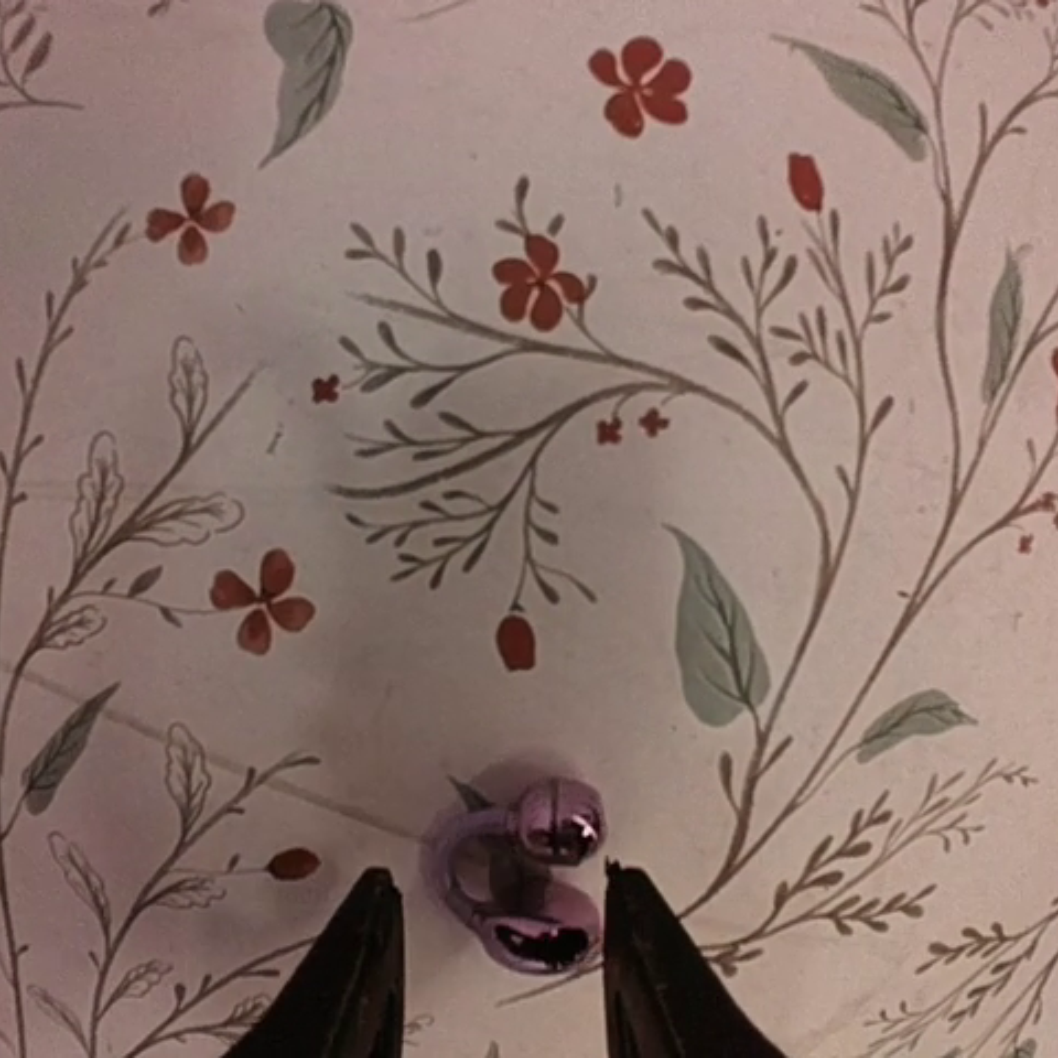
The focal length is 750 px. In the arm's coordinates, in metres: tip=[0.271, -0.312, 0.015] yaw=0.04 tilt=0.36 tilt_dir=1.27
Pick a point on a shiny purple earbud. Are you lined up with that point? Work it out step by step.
Shiny purple earbud: pixel (545, 931)
Going straight down, the gripper lands at: (494, 852)
Error right in the picture: about 0.006 m
Error up in the picture: about -0.008 m
Picture right, in the arm's axes = (cos(yaw), sin(yaw)) = (cos(0.04), sin(0.04)) = (0.999, 0.040)
Picture up, in the arm's axes = (-sin(yaw), cos(yaw)) = (-0.040, 0.999)
Move = error right * picture right + error up * picture up = 0.006 * (0.999, 0.040) + (-0.008) * (-0.040, 0.999) = (0.006, -0.008) m
Goal = tip + move = (0.271, -0.312) + (0.006, -0.008) = (0.277, -0.320) m
Length of the move = sqrt(0.006^2 + (-0.008)^2) = 0.010 m
Lined up (within 0.02 m)? 0.010 < 0.02, so yes
